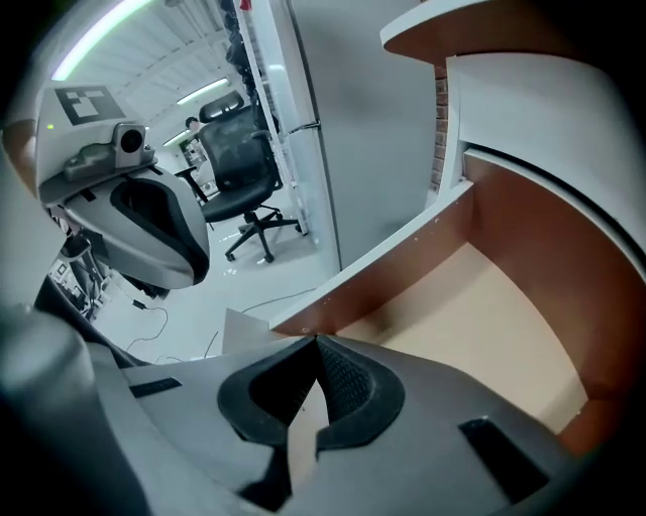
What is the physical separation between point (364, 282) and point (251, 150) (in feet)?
4.208

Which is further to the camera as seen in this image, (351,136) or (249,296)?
(249,296)

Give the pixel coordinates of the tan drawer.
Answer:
[486, 313]

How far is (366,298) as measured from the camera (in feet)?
0.578

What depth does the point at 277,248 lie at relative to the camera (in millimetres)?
1130

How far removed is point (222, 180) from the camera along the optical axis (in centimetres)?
100.4

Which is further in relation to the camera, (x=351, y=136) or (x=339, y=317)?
(x=351, y=136)

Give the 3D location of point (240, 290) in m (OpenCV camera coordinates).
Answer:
(-0.518, 0.205, 0.915)

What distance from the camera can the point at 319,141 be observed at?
376mm

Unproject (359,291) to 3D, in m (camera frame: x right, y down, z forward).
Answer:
(0.043, 0.036, 0.162)

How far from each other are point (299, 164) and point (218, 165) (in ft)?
2.806

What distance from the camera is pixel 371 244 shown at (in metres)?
0.714

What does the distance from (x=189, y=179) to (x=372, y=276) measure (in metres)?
1.314

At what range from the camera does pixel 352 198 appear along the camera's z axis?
52.6cm

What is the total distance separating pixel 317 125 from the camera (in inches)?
13.54

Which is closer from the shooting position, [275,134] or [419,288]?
[419,288]

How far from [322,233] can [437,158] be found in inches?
25.46

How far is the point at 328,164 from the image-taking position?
427 mm
